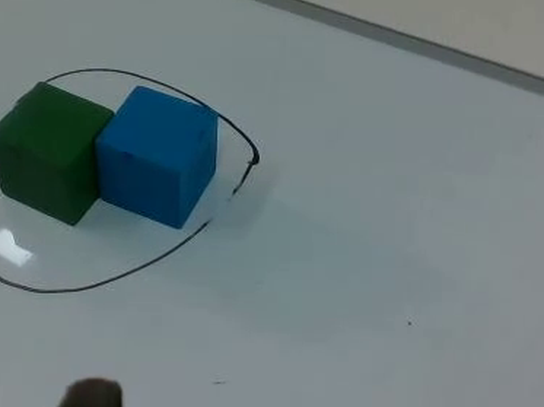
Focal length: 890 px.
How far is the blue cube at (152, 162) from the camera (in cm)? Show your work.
Real size ≈ 6.7 cm
Edge pixels: (133, 212), (178, 98)
Size in pixels = √((178 − 133)² + (212 − 98)²) = 123 px
Depth = focal length × real size / size in pixels = 890 × 6.7 / 123 = 48.5 cm
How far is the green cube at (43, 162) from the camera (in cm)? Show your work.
Real size ≈ 6.6 cm
Edge pixels: (26, 204), (72, 94)
Size in pixels = √((72 − 26)² + (204 − 94)²) = 119 px
Depth = focal length × real size / size in pixels = 890 × 6.6 / 119 = 49.4 cm
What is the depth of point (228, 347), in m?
0.437
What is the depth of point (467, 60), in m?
0.585
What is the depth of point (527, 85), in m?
0.568
